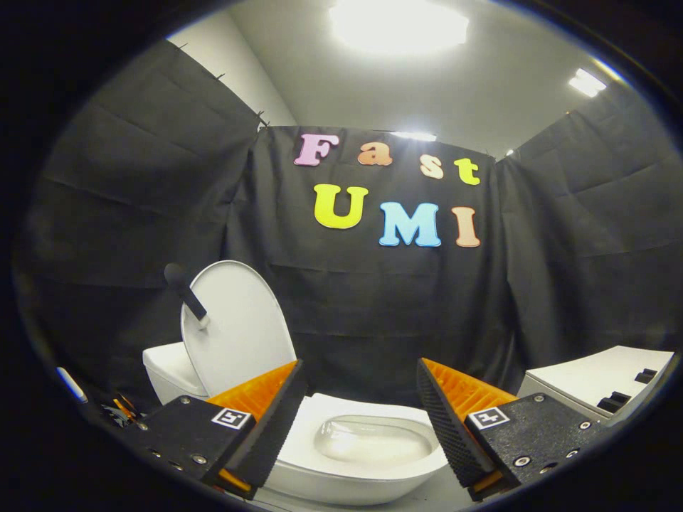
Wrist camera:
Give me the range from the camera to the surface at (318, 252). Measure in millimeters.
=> Close to 1259 mm.
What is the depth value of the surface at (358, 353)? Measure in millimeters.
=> 1119 mm, roughly.
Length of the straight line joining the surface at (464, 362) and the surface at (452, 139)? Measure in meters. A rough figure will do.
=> 3.17 m or so.
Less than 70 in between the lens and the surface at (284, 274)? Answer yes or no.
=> yes
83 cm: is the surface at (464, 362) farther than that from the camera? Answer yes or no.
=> yes
